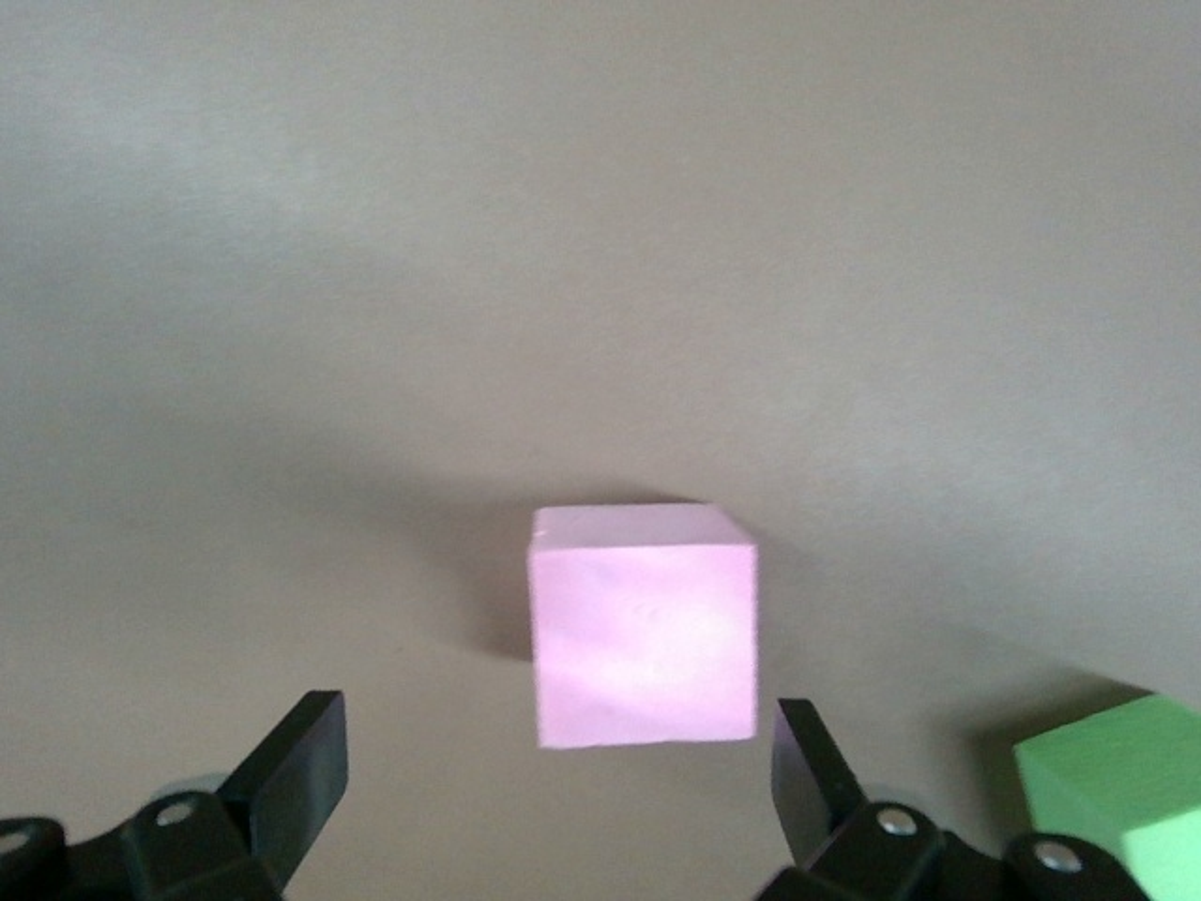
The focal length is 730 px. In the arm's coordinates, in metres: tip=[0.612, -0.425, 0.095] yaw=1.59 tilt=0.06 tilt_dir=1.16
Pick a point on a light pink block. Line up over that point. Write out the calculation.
Light pink block: pixel (642, 626)
Going straight down, the gripper lands at: (562, 666)
Error right in the picture ≈ 0.022 m
Error up in the picture ≈ 0.012 m
Picture right, in the arm's axes = (cos(yaw), sin(yaw)) = (cos(1.59), sin(1.59)) = (-0.019, 1.000)
Picture up, in the arm's axes = (-sin(yaw), cos(yaw)) = (-1.000, -0.019)
Move = error right × picture right + error up × picture up = 0.022 × (-0.019, 1.000) + 0.012 × (-1.000, -0.019) = (-0.012, 0.022) m
Target = tip + move = (0.612, -0.425) + (-0.012, 0.022) = (0.600, -0.403) m
Length of the move = √((-0.012)² + 0.022²) = 0.025 m
Lined up before the move (within 0.02 m)? 0.025 ≥ 0.02, so no
